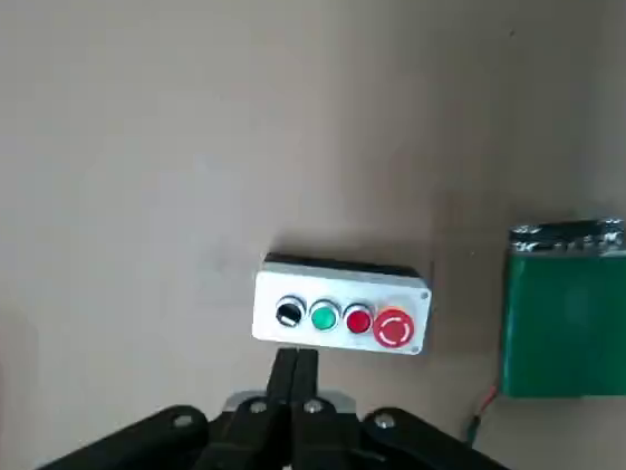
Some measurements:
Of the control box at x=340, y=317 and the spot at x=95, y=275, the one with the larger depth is the spot at x=95, y=275.
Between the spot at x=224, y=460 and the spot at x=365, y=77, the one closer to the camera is the spot at x=224, y=460.
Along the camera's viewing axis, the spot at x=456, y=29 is 42.4 centimetres out.
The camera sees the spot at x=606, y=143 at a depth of 44.6 centimetres.
